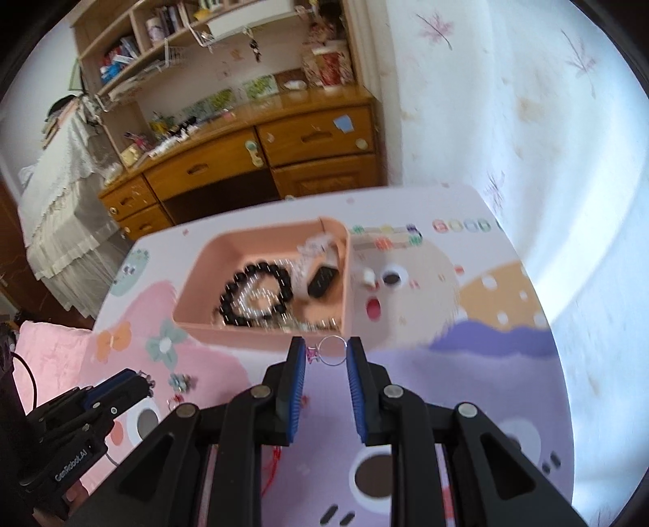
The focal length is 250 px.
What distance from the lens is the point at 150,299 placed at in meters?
0.306

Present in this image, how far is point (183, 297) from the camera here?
233mm

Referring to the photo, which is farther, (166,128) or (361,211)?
(166,128)

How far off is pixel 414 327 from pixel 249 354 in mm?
158

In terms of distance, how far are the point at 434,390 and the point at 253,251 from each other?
0.254m

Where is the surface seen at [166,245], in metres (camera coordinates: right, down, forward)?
(-0.291, -0.062, 0.384)

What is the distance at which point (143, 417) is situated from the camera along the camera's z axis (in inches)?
7.62

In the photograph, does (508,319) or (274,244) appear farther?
(274,244)

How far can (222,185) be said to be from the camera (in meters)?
1.091

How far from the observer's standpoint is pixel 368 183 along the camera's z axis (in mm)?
763

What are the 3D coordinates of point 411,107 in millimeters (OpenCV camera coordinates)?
(132, -262, 294)

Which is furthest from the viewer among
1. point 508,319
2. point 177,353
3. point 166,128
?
point 166,128

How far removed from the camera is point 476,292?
0.717 ft

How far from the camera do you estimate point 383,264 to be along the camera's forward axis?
26.4 centimetres

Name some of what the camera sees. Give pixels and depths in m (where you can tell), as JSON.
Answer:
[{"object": "pink tray", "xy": [259, 336], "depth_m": 0.194}, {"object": "small ring", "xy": [174, 402]}, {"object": "pink stone", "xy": [332, 351]}, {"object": "red cord", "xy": [275, 457]}, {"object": "white-strapped watch", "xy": [320, 275], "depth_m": 0.256}, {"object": "black bead bracelet", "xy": [256, 292]}]

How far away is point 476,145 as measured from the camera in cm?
27.7

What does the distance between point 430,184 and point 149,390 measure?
0.426m

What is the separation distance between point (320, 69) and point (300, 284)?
0.824 metres
